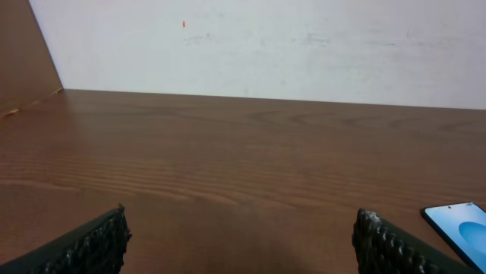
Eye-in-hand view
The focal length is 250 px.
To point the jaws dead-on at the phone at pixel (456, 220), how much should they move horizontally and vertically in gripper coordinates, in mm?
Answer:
right by 252 mm, down by 144 mm
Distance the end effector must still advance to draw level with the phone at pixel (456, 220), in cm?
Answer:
~14.7 cm
